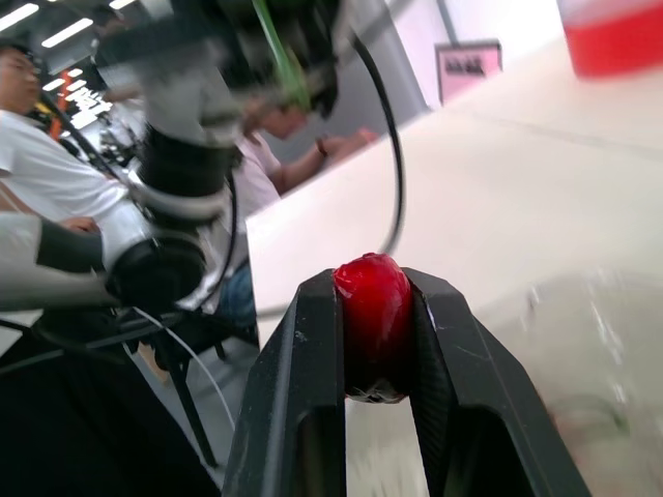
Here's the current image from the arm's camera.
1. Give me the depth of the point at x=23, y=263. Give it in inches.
9.9 in
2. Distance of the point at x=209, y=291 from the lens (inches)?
14.7 in
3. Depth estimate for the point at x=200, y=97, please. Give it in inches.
8.6 in
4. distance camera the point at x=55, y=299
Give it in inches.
10.5 in
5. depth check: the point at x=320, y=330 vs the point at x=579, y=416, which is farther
the point at x=579, y=416
